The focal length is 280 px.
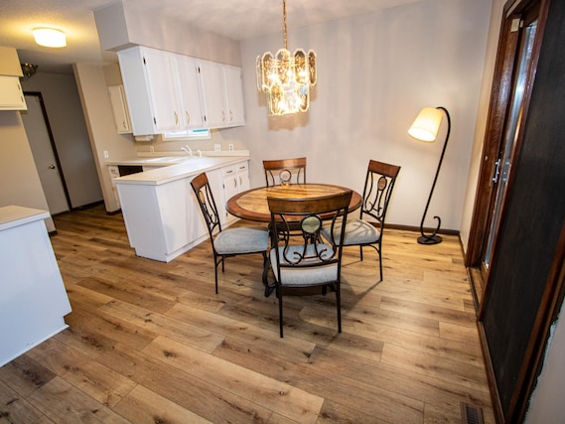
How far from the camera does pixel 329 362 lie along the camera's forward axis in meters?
1.74

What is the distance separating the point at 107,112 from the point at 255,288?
4223mm

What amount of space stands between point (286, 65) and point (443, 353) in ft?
7.50

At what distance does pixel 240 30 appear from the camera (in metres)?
3.43

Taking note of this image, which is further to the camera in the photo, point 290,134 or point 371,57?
point 290,134

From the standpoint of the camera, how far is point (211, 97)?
141 inches

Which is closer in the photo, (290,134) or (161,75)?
(161,75)

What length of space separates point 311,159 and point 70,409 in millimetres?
3368

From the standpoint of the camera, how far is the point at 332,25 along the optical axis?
10.9 feet

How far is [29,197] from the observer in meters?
3.81

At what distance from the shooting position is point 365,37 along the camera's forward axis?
3221mm

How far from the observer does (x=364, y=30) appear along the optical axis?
3.20m

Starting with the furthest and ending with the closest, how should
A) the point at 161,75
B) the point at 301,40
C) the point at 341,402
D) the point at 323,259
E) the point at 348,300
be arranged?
the point at 301,40, the point at 161,75, the point at 348,300, the point at 323,259, the point at 341,402

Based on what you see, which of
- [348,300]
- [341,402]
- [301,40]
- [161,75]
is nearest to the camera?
[341,402]

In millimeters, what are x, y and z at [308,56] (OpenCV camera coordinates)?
(202, -1250, 2260)

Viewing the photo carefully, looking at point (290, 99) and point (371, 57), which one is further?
point (371, 57)

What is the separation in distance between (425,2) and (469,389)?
3418mm

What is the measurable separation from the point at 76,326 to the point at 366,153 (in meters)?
3.43

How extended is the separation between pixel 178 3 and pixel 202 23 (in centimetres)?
59

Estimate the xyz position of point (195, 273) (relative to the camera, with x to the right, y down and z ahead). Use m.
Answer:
(-0.90, 0.63, 2.84)

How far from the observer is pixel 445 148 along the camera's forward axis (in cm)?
309

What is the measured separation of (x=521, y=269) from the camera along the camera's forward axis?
4.53 ft

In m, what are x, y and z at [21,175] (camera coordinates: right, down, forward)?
(-3.63, -0.51, 3.72)
